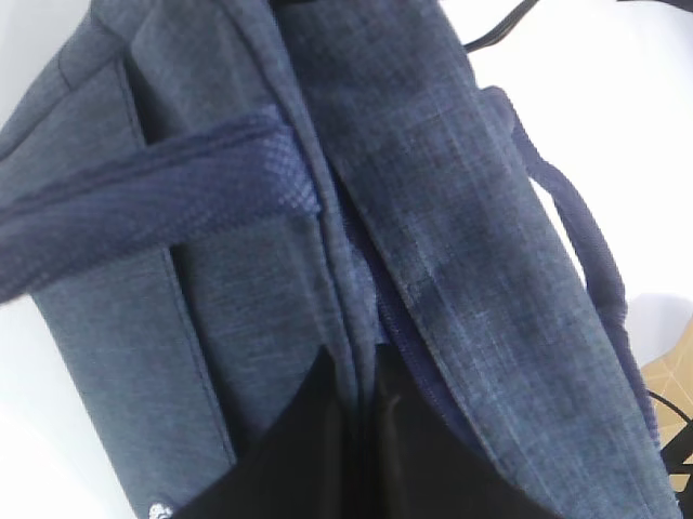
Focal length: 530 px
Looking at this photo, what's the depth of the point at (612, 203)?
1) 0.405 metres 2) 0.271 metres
1) 0.405 metres
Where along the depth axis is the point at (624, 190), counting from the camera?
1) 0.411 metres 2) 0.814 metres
1) 0.411 metres
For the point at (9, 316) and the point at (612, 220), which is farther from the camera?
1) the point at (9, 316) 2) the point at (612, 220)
2) the point at (612, 220)
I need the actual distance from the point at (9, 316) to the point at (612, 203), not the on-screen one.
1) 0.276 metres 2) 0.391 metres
2) 0.391 metres
